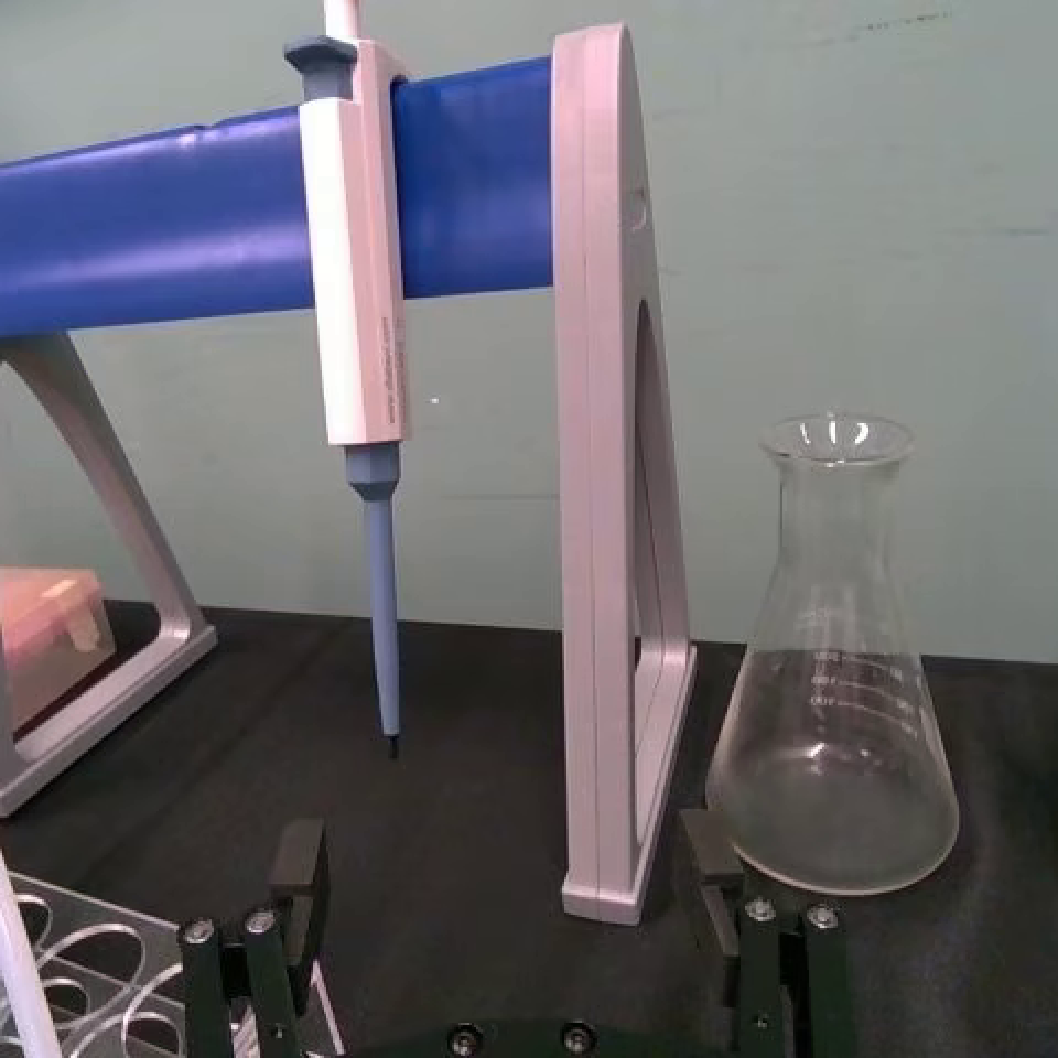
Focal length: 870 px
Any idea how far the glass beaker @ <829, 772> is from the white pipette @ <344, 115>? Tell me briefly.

Roughly 25.0 cm.

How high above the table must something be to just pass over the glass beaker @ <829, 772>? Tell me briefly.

It reaches 14.8 cm.

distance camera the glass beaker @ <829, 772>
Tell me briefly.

Roughly 27.4 cm from the viewpoint.

